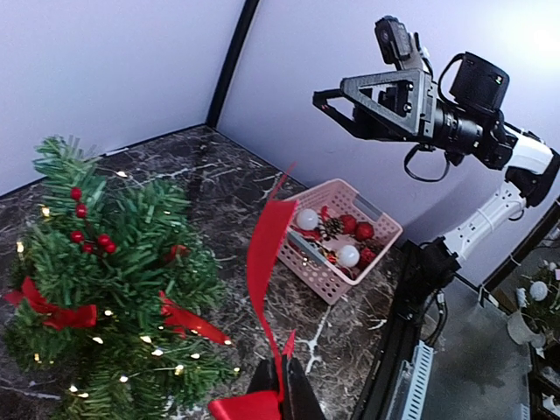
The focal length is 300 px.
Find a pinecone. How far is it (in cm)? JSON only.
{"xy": [333, 227], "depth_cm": 66.1}
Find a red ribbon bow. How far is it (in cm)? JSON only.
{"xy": [257, 406], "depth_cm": 6.4}
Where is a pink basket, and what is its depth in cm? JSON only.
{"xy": [335, 194], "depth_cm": 76.4}
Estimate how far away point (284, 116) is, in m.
0.852
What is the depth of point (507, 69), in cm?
49.5
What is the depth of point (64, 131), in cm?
50.7
